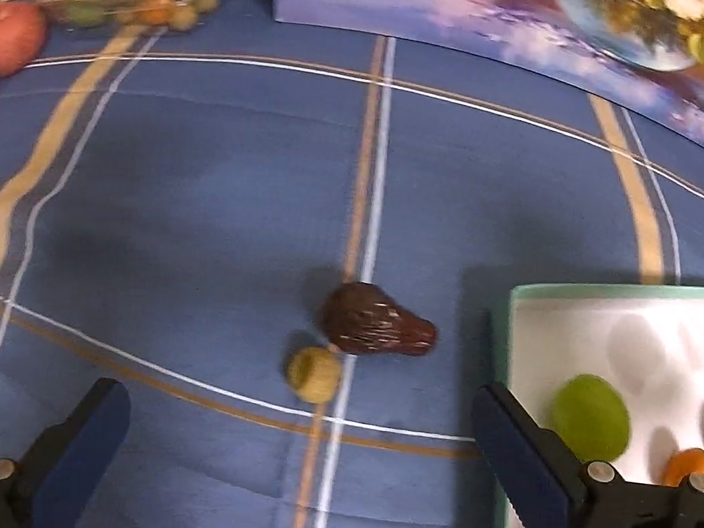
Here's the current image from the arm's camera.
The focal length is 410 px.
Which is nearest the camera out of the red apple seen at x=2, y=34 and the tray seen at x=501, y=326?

The tray.

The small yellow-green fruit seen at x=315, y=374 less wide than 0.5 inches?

No.

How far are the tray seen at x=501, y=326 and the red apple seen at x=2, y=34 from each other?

Approximately 17.2 inches.

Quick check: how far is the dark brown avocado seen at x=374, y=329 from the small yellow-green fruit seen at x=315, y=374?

Approximately 1.2 inches.

